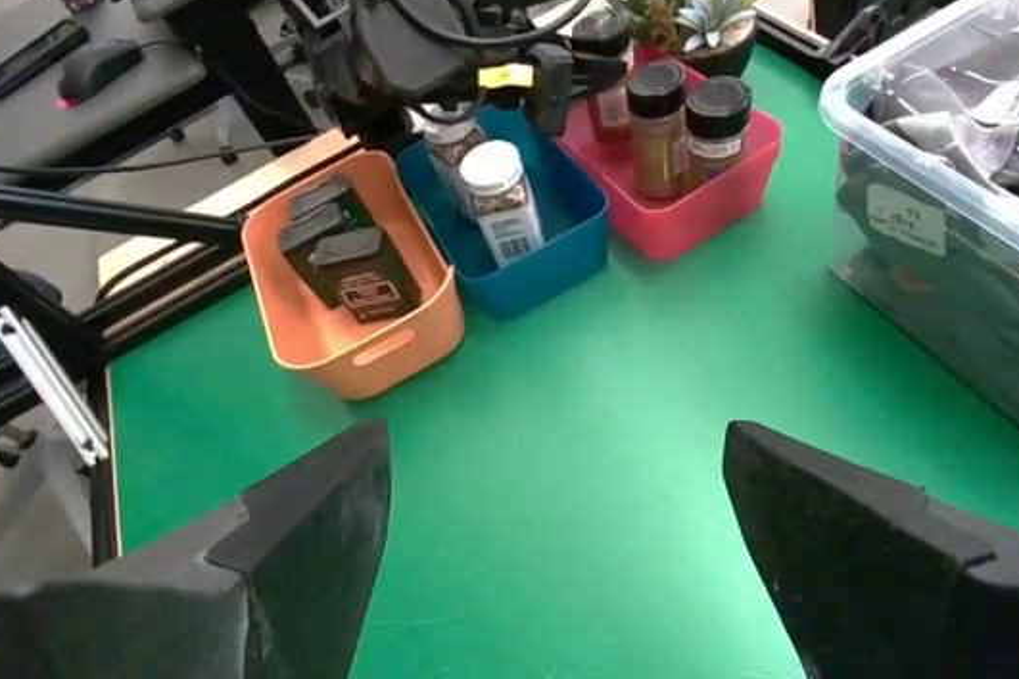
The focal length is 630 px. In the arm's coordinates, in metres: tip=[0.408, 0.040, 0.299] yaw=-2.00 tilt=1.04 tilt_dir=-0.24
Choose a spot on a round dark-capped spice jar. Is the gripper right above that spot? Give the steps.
Round dark-capped spice jar: at (718, 100)
Spot straight below the gripper: below the image
Error right in the image ≈ 0.090 m
Error up in the image ≈ 0.344 m
Image right, in the arm's axes = (cos(yaw), sin(yaw)) = (cos(-2.00), sin(-2.00)) = (-0.416, -0.909)
Image up, in the arm's axes = (-sin(yaw), cos(yaw)) = (0.909, -0.416)
Move = error right × image right + error up × image up = 0.090 × (-0.416, -0.909) + 0.344 × (0.909, -0.416) = (0.275, -0.225) m
New position = tip + move = (0.408, 0.040) + (0.275, -0.225) = (0.683, -0.185) m
Length of the move = √(0.275² + (-0.225)²) = 0.355 m
Lined up (within 0.02 m)? 0.355 ≥ 0.02, so no
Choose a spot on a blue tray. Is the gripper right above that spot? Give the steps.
Blue tray: at (509, 288)
Spot straight below the gripper: below the image
Error right in the image ≈ -0.083 m
Error up in the image ≈ 0.270 m
Image right, in the arm's axes = (cos(yaw), sin(yaw)) = (cos(-2.00), sin(-2.00)) = (-0.416, -0.909)
Image up, in the arm's axes = (-sin(yaw), cos(yaw)) = (0.909, -0.416)
Move = error right × image right + error up × image up = -0.083 × (-0.416, -0.909) + 0.270 × (0.909, -0.416) = (0.280, -0.037) m
New position = tip + move = (0.408, 0.040) + (0.280, -0.037) = (0.688, 0.003) m
Length of the move = √(0.280² + (-0.037)²) = 0.282 m
Lined up (within 0.02 m)? 0.282 ≥ 0.02, so no
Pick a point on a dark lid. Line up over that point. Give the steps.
Dark lid: at (655, 87)
Spot straight below the gripper: below the image
Error right in the image ≈ 0.051 m
Error up in the image ≈ 0.372 m
Image right, in the arm's axes = (cos(yaw), sin(yaw)) = (cos(-2.00), sin(-2.00)) = (-0.416, -0.909)
Image up, in the arm's axes = (-sin(yaw), cos(yaw)) = (0.909, -0.416)
Move = error right × image right + error up × image up = 0.051 × (-0.416, -0.909) + 0.372 × (0.909, -0.416) = (0.317, -0.201) m
New position = tip + move = (0.408, 0.040) + (0.317, -0.201) = (0.725, -0.161) m
Length of the move = √(0.317² + (-0.201)²) = 0.375 m
Already lined up (within 0.02 m)? 0.375 ≥ 0.02, so no
